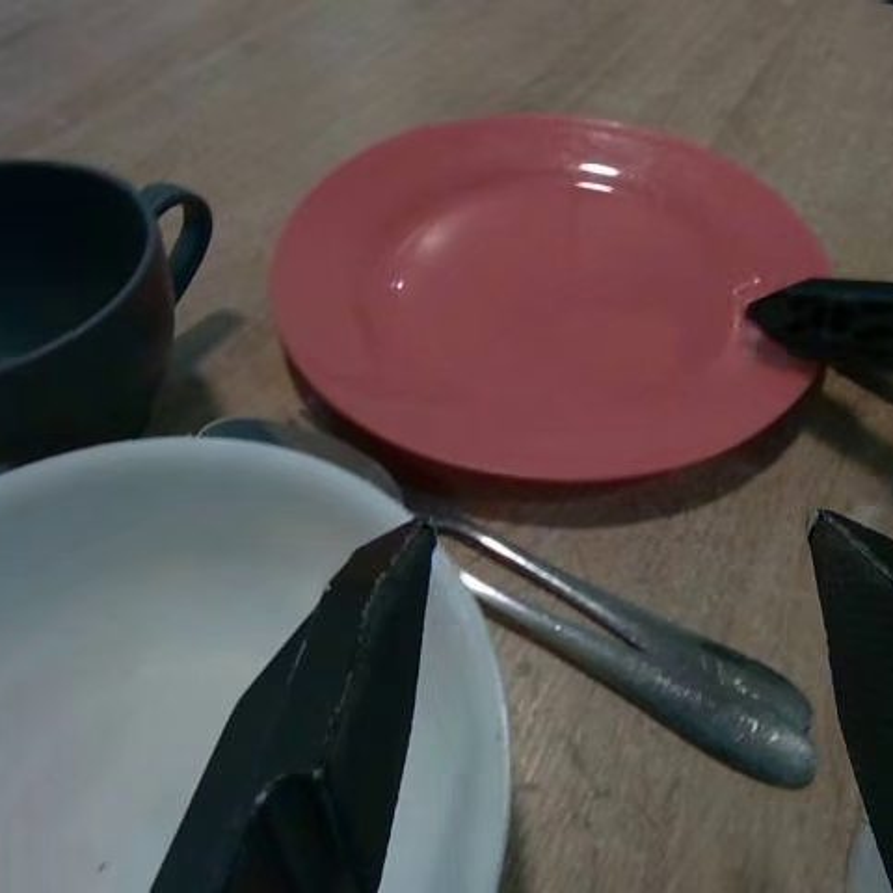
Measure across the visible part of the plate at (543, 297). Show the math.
Actual size ≈ 17.7 cm
Edges: (271, 267), (746, 320)
Size in the image = √((746 − 271)² + (320 − 267)²) = 478 px
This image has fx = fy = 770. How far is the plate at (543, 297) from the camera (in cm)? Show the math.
Distance from the camera = focal length × actual size / size in the image = 770 × 17.7 / 478 = 28.5 cm
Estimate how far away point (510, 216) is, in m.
0.33
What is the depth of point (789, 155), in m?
0.39
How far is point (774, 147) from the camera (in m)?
0.39
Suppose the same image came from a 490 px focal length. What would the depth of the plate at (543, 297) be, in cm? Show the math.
Distance from the camera = focal length × actual size / size in the image = 490 × 17.7 / 478 = 18.1 cm
